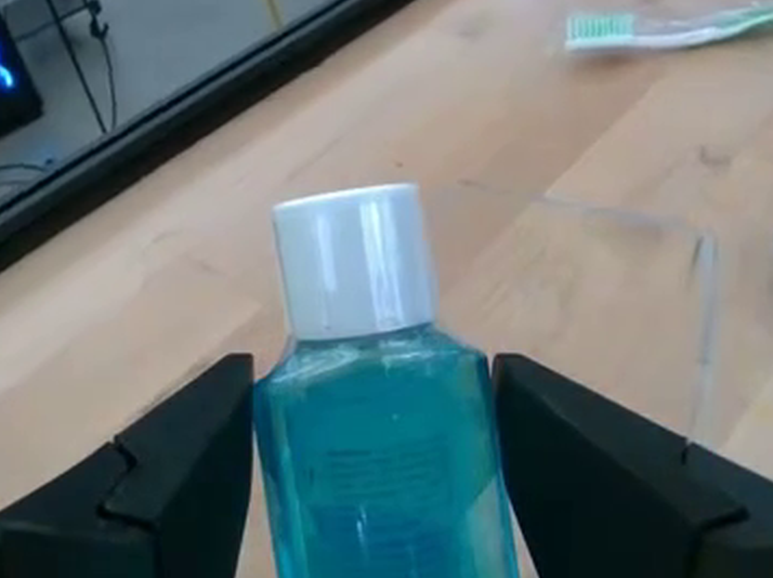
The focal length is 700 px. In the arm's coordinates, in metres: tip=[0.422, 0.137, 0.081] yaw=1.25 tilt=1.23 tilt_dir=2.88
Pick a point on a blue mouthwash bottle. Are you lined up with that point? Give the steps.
Blue mouthwash bottle: at (364, 444)
Going straight down, the gripper lands at: (371, 378)
Error right in the picture ≈ -0.001 m
Error up in the picture ≈ -0.016 m
Picture right, in the arm's axes = (cos(yaw), sin(yaw)) = (cos(1.25), sin(1.25)) = (0.315, 0.949)
Picture up, in the arm's axes = (-sin(yaw), cos(yaw)) = (-0.949, 0.315)
Move = error right × picture right + error up × picture up = -0.001 × (0.315, 0.949) + (-0.016) × (-0.949, 0.315) = (0.015, -0.006) m
Target = tip + move = (0.422, 0.137) + (0.015, -0.006) = (0.437, 0.131) m
Distance to move = √(0.015² + (-0.006)²) = 0.016 m
Lined up (within 0.02 m)? 0.016 < 0.02, so yes
